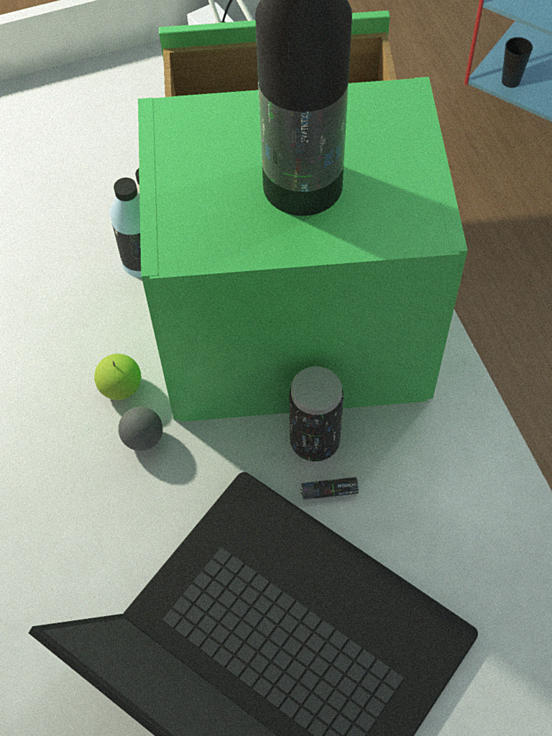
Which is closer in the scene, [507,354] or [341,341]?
[341,341]

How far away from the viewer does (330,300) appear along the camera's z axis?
1.128 m

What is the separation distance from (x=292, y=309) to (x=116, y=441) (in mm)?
337

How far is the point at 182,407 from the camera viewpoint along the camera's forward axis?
1.310 m

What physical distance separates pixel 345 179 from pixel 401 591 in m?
0.484

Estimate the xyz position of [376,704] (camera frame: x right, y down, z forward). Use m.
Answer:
(0.113, 0.375, 1.141)

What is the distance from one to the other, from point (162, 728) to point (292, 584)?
0.990 ft

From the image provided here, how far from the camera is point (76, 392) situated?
1.367 meters

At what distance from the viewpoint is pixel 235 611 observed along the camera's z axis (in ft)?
3.930

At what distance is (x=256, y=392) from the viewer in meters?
1.290

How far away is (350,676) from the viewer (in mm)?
1157

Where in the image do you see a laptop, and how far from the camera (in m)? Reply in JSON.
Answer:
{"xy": [269, 633], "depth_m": 1.184}

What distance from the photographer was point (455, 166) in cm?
243.3

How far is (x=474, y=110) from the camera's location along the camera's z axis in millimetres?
2524

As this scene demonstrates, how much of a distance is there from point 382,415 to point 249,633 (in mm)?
337

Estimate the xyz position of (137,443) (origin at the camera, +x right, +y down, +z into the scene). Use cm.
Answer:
(-17.4, 9.4, 128.2)

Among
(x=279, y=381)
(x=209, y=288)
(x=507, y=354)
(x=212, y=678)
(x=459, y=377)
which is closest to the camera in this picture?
(x=209, y=288)

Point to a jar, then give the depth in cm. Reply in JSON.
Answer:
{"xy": [315, 413], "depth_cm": 119.6}

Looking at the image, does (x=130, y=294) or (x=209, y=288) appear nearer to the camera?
(x=209, y=288)
